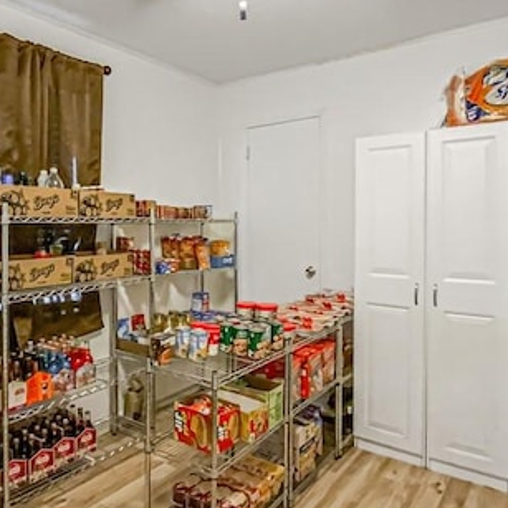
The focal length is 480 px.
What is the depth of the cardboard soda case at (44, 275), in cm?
233.4
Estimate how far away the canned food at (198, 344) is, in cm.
210.9
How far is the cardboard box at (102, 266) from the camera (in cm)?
264.3
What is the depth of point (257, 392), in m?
2.29
